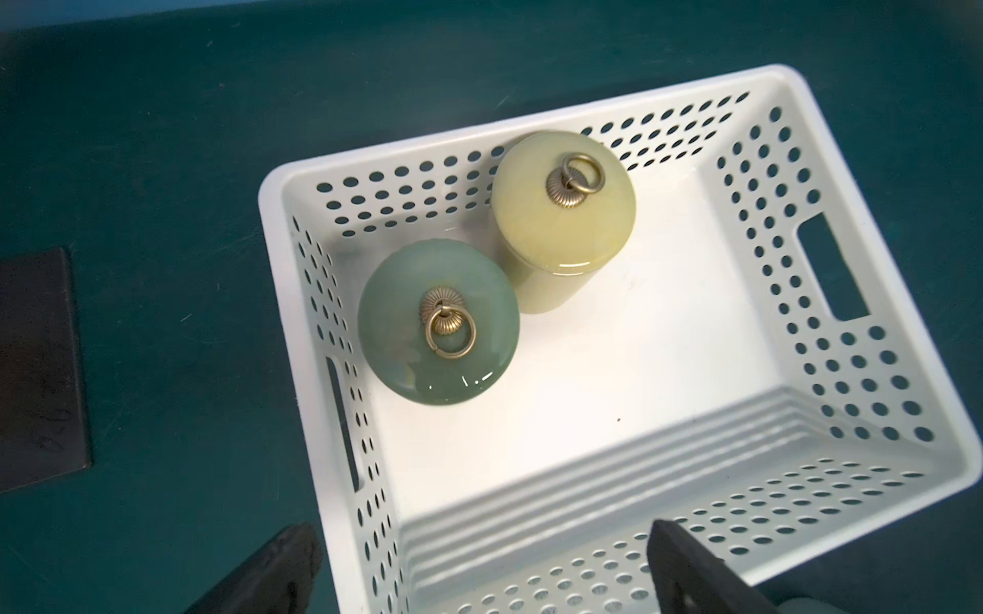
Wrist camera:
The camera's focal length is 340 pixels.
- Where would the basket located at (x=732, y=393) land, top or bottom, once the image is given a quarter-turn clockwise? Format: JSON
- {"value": "bottom"}
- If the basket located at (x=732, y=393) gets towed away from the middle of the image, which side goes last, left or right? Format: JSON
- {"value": "left"}
